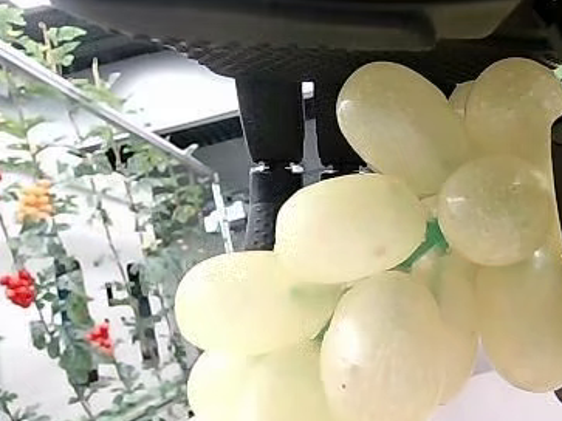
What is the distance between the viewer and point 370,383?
0.270 feet

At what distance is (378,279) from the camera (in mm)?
90

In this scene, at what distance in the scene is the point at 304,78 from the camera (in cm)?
11.4

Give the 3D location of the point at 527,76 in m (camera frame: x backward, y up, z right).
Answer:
(-0.088, 0.027, 0.049)

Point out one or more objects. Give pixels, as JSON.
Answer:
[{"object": "grapes", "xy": [363, 301]}]

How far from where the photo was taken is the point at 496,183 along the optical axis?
8.1cm

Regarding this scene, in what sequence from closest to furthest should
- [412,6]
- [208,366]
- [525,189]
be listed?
[412,6], [525,189], [208,366]

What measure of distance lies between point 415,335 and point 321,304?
2.2 cm

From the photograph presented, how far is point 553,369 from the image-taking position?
0.083 metres

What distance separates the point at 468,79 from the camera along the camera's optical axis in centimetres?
10.3

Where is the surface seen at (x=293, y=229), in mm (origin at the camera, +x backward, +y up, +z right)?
(-92, -4, 3)

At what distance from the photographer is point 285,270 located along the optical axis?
9.7cm

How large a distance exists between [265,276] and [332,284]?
0.014m

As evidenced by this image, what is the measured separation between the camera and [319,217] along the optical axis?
0.090 metres

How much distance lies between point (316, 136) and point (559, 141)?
0.263 ft

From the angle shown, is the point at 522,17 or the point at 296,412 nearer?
the point at 522,17

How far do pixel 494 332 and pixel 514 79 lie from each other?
0.051m

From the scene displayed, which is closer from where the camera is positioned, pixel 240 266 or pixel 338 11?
pixel 338 11
